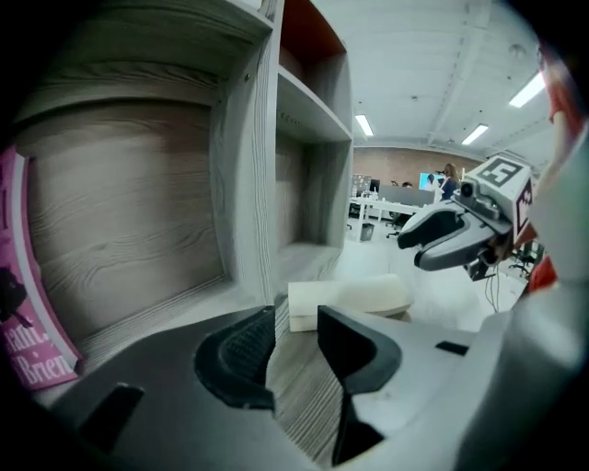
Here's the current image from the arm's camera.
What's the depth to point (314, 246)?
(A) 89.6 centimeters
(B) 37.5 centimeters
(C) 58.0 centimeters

(B) 37.5 centimeters

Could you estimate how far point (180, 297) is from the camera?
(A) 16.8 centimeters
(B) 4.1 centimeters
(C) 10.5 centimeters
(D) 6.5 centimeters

(A) 16.8 centimeters

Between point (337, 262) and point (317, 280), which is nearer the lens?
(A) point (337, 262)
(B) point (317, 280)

(B) point (317, 280)

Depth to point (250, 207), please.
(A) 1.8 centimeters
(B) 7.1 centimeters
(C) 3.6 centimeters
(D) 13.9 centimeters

(D) 13.9 centimeters

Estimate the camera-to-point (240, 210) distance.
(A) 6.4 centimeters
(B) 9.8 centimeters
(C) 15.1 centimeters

(C) 15.1 centimeters

